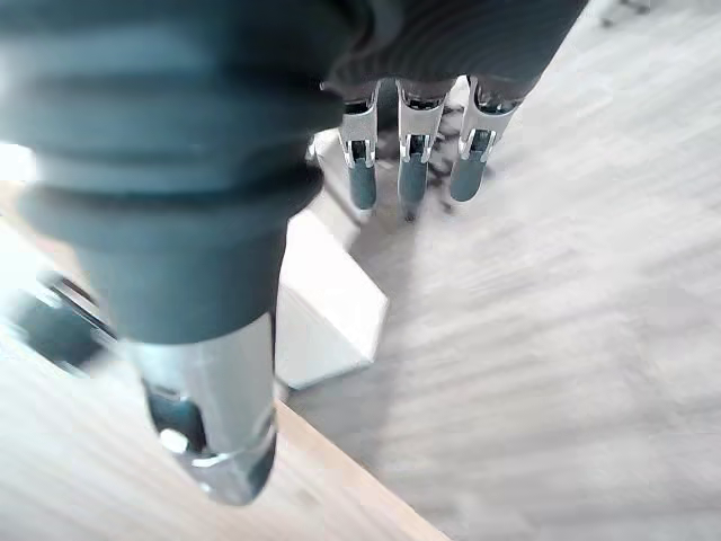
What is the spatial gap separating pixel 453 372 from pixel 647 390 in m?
0.423

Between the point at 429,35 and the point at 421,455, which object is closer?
the point at 429,35

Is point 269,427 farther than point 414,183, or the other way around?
point 414,183

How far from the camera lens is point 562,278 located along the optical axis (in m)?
1.006

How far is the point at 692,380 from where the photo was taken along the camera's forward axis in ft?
2.255

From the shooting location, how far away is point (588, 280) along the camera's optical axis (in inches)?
37.76

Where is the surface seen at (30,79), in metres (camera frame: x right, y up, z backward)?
(-0.039, 0.026, -0.043)

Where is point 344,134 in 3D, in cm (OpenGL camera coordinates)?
(0.0, 6.3, -14.8)

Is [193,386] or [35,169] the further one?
[193,386]

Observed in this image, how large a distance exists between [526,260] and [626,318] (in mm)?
330

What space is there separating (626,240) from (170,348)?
1.218m

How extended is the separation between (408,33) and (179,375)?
7.8 centimetres

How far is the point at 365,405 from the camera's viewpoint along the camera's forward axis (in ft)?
3.682

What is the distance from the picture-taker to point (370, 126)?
5.69 inches

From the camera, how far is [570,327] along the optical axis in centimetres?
90.4

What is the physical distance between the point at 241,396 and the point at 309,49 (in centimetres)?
6.5

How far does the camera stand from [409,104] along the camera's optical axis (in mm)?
142

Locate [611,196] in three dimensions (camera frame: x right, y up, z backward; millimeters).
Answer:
(819, 279, -1092)

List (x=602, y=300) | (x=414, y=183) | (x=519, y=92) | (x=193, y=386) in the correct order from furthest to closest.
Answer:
(x=602, y=300), (x=414, y=183), (x=519, y=92), (x=193, y=386)

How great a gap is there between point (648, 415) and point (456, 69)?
888 millimetres

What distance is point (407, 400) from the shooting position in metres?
1.046

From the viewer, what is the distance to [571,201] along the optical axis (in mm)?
1169

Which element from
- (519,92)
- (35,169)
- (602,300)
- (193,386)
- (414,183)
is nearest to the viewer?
(35,169)
